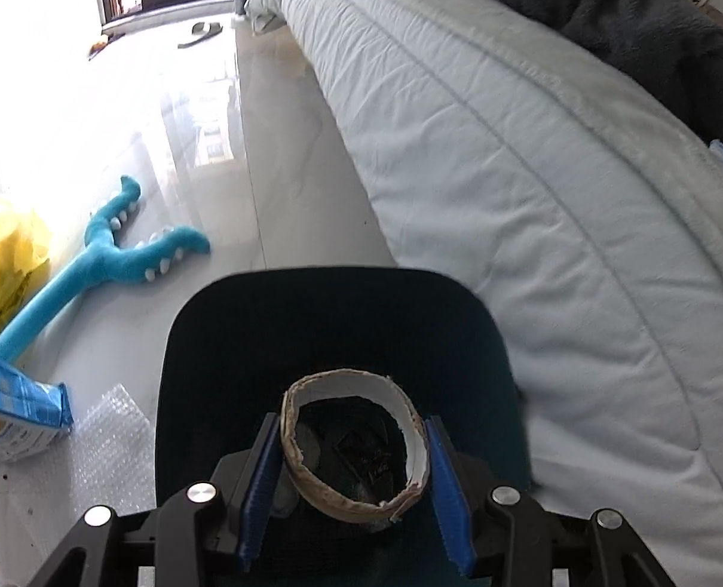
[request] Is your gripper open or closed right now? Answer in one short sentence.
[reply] My gripper is partly open, with its jaws on either side of a ring.
[request] I want the depth gap: how far behind the point at (x=593, y=62) is the point at (x=152, y=79)? I need it in meters.
[reply] Around 0.718 m, I think.
[request] Report the depth value at the point at (x=576, y=248). I need it in meters.
[reply] I'd say 0.178 m.
[request] If I drew a straight line from the bed @ (x=564, y=223) to the point at (x=369, y=319), how long would it be? I need it in meters.
[reply] Approximately 0.157 m.
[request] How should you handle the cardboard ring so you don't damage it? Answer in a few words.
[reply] Grip its sides gently, without crushing.
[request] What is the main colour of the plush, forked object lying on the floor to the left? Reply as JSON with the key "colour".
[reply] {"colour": "blue"}
